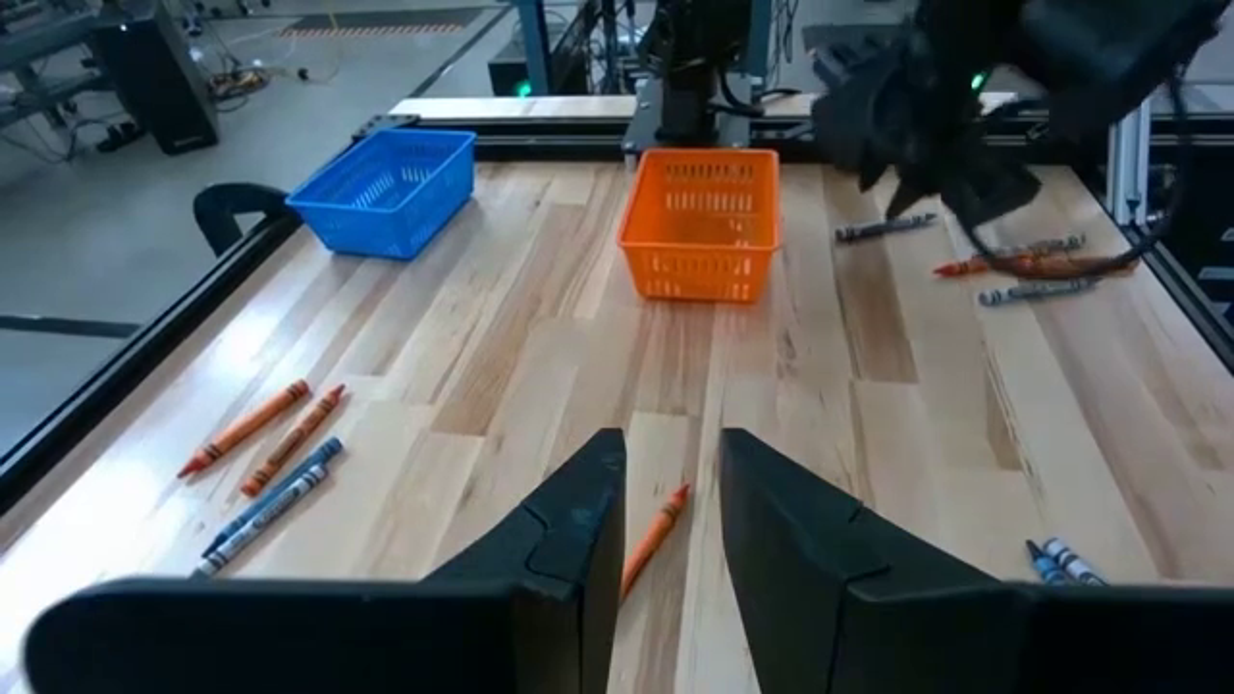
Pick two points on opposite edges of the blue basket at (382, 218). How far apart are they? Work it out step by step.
Real span ≈ 16.8 cm
Edge pixels: (327, 245), (467, 133)
Apparent span = sqrt((467 - 327)^2 + (245 - 133)^2) = 179 px
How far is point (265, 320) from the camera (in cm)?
49.6
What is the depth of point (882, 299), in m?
0.458
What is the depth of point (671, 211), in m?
0.554
